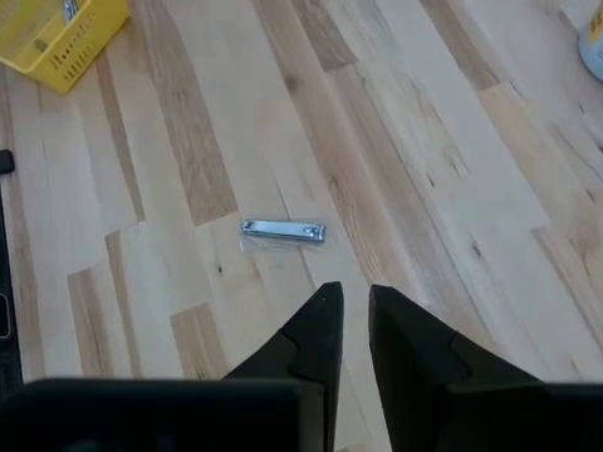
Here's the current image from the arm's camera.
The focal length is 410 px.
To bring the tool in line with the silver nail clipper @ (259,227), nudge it left.
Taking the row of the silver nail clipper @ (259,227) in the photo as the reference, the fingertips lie below it.
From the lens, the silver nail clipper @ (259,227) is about 14.9 inches away.
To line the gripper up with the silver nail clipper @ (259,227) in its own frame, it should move 2.6 inches left and 3.1 inches down.
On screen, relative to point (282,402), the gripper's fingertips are higher.
